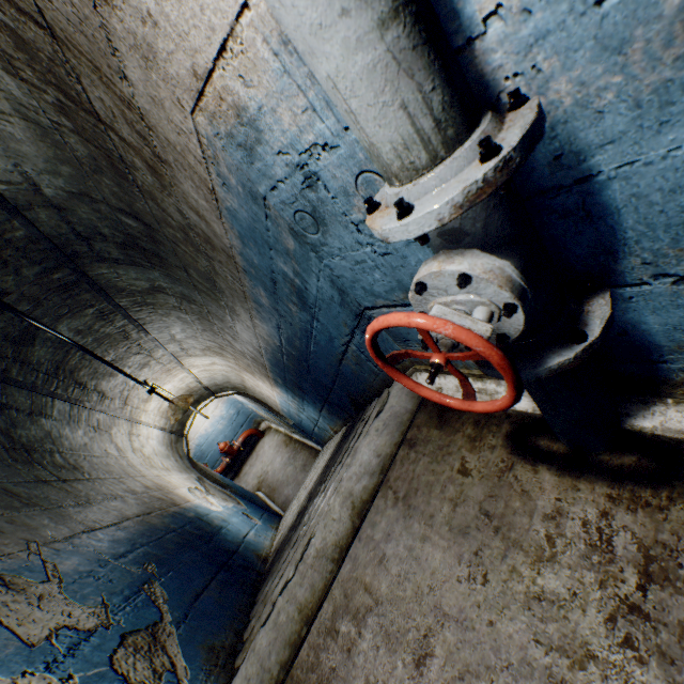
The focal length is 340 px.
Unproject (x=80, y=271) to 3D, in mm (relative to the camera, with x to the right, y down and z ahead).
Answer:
(-1827, -489, 2391)

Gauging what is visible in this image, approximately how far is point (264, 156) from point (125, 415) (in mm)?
3871

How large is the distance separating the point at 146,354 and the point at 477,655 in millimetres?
3839

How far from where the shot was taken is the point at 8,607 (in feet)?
4.18

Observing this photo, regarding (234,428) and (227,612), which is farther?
(234,428)

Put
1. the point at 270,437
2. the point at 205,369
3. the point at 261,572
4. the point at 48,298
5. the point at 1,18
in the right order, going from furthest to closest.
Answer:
the point at 270,437, the point at 205,369, the point at 261,572, the point at 48,298, the point at 1,18

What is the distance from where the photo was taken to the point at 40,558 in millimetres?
1628

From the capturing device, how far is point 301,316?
2107mm

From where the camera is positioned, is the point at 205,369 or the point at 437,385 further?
the point at 205,369

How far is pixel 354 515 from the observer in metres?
1.64

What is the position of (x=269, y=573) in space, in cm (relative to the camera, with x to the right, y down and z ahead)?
(-57, 183, 270)

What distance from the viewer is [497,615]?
42.6 inches

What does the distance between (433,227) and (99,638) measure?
1988 mm

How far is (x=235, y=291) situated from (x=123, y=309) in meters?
1.31

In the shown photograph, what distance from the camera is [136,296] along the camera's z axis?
2.92 m

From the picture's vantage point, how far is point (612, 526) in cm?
104

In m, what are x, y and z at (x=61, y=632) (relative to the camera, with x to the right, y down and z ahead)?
(-1.08, 1.12, 1.31)

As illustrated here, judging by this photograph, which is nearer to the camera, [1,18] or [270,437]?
[1,18]

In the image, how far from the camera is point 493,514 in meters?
1.27

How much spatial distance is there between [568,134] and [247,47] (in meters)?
0.77

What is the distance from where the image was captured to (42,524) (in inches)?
74.6

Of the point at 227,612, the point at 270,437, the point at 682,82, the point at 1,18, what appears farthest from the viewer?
the point at 270,437

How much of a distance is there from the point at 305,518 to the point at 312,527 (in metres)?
0.63
